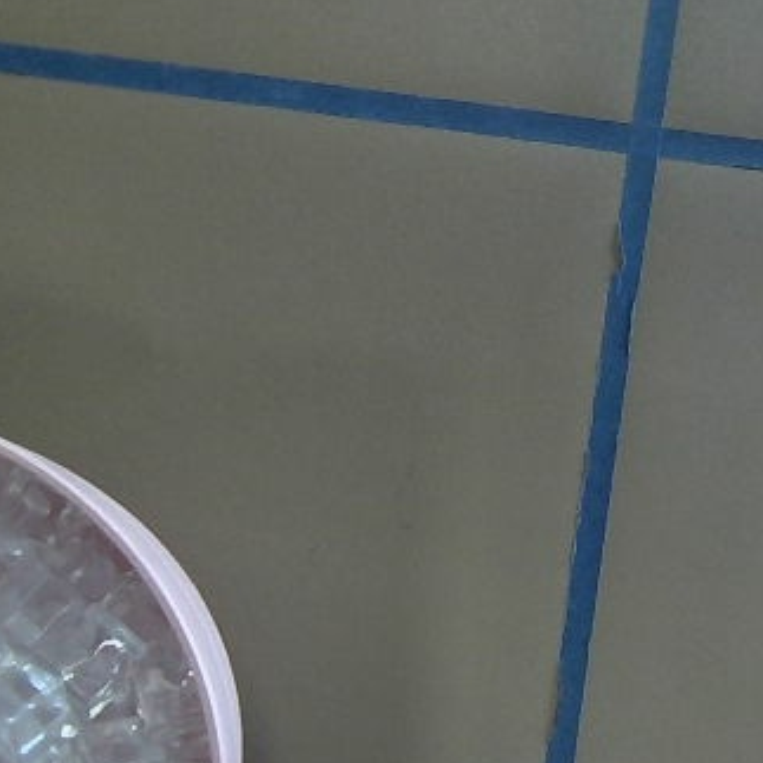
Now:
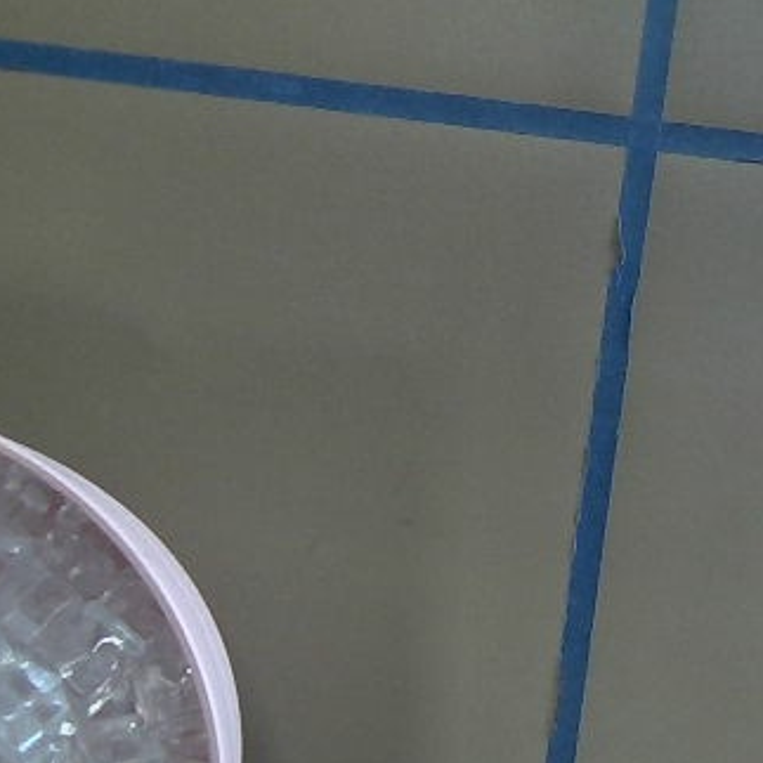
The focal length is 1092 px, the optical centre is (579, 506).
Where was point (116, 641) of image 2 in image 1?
[118, 644]
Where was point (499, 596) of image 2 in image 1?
[499, 600]
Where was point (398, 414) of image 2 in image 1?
[398, 418]
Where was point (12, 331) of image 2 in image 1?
[14, 334]
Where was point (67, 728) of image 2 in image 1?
[68, 731]
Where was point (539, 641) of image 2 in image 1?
[539, 645]
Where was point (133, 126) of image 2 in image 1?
[135, 130]
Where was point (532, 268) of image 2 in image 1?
[533, 273]
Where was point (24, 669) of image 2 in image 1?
[26, 672]
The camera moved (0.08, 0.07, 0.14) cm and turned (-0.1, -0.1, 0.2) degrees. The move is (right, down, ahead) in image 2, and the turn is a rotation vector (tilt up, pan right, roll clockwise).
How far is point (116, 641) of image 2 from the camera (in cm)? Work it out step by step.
Same point in image 1: (118, 644)
Lens distortion: small
Without the rotation = (118, 644) rotated by (0.1, 0.1, -0.2) degrees = (121, 644)
Parallax in x = 121 - 116 = 5 px, too small to triangulate
Depth by eye ~ 31.9 cm
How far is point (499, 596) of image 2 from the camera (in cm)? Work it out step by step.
Same point in image 1: (499, 600)
Lens distortion: small
Without the rotation = (499, 600) rotated by (0.1, 0.1, -0.2) degrees = (501, 598)
Parallax in x = 501 - 499 = 2 px, too small to triangulate
Depth by eye ~ 37.2 cm
